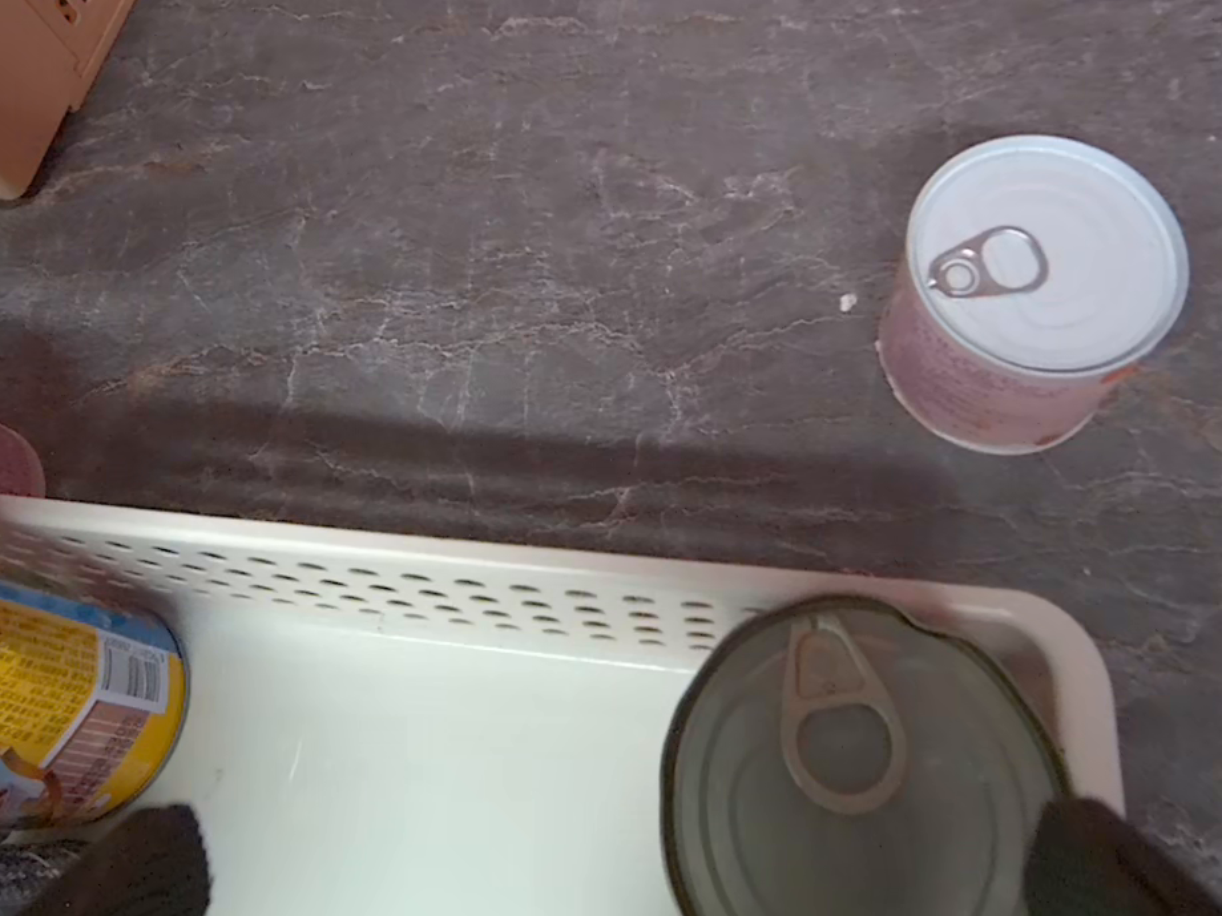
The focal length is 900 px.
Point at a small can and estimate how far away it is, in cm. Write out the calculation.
Position in the image: (1047, 274)
Endpoints: (918, 195), (1118, 380)
Size in the image = √((1118 - 918)² + (380 - 195)²) = 272 px
Real size ≈ 7.4 cm
Distance from the camera = focal length · real size / size in the image = 900 · 7.4 / 272 = 24.5 cm
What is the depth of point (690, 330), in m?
0.332
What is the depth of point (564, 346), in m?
0.337
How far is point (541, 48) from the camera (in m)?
0.400
